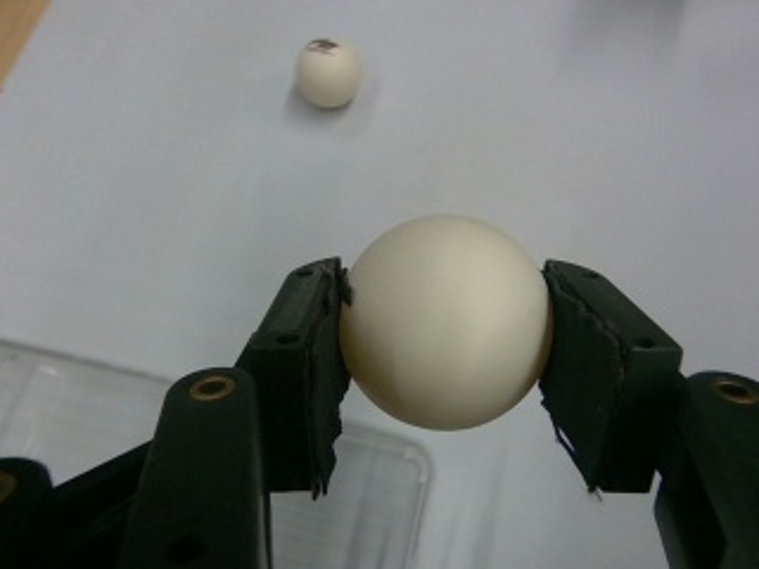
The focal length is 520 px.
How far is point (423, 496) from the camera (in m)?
0.254
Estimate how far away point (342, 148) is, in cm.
31.8
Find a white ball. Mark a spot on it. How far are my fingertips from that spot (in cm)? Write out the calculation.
Where the fingertips would meet: pixel (440, 314), depth ≈ 11.2 cm
White ball: pixel (328, 67), depth ≈ 29.6 cm
Forward = object depth - fingertip depth = 29.6 - 11.2 = 18.4 cm
Right of the fingertips ≈ -4.7 cm
Down from the fingertips ≈ -13.2 cm
Total distance = √(forward² + right² + down²) = √(18.4² + (-4.7)² + (-13.2)²) = 23.1 cm
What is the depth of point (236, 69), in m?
0.339
